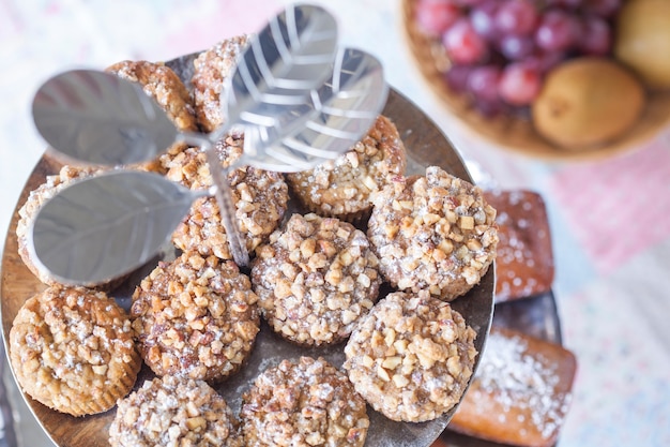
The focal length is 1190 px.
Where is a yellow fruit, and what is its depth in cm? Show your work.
Pixel: (587, 103)
Edge pixels: (533, 120), (641, 85)
Apparent span = sqrt((641 - 533)^2 + (120 - 85)^2) = 114 px
True span ≈ 6.2 cm
Depth = focal length * true span / apparent span = 1190 * 6.2 / 114 = 64.7 cm
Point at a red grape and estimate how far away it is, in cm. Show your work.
Pixel: (463, 43)
Edge pixels: (451, 27), (478, 61)
Apparent span = sqrt((478 - 451)^2 + (61 - 27)^2) = 43 px
True span ≈ 2.4 cm
Depth = focal length * true span / apparent span = 1190 * 2.4 / 43 = 66.4 cm
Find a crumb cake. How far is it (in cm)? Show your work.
Pixel: (432, 234)
Edge pixels: (377, 193), (485, 272)
Apparent span = sqrt((485 - 377)^2 + (272 - 193)^2) = 134 px
True span ≈ 8.1 cm
Depth = focal length * true span / apparent span = 1190 * 8.1 / 134 = 71.9 cm
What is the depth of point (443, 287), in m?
0.719
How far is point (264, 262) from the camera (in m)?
0.720
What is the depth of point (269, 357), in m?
0.726
